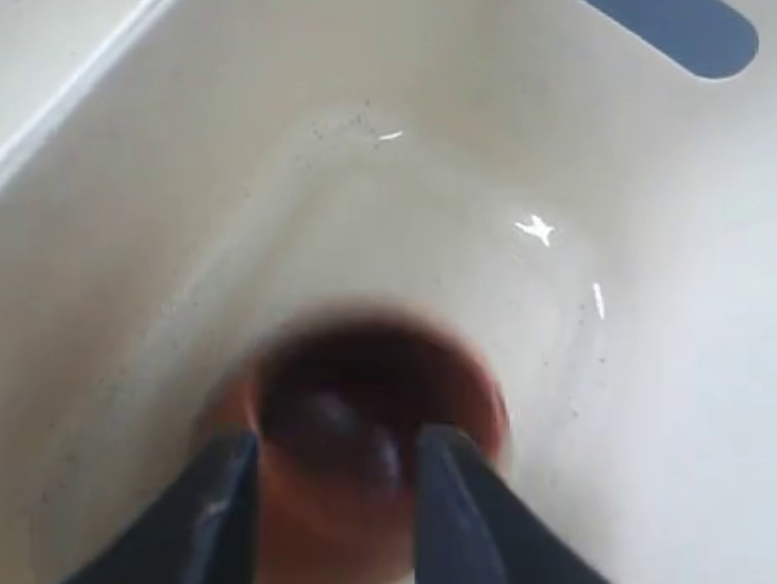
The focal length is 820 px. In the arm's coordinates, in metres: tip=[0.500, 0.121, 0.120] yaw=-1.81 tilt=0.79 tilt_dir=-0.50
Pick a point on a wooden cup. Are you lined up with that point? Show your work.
Wooden cup: pixel (356, 452)
Where the gripper would land, going straight down: (209, 553)
Offset right in the image ≈ 0.047 m
Offset up in the image ≈ 0.033 m
Image right, in the arm's axes = (cos(yaw), sin(yaw)) = (cos(-1.81), sin(-1.81)) = (-0.237, -0.972)
Image up, in the arm's axes = (-sin(yaw), cos(yaw)) = (0.972, -0.237)
Move = offset right × image right + offset up × image up = 0.047 × (-0.237, -0.972) + 0.033 × (0.972, -0.237) = (0.021, -0.054) m
Goal = tip + move = (0.500, 0.121) + (0.021, -0.054) = (0.521, 0.067) m
Distance to move = √(0.021² + (-0.054)²) = 0.058 m
Lined up (within 0.02 m)? 0.058 ≥ 0.02, so no
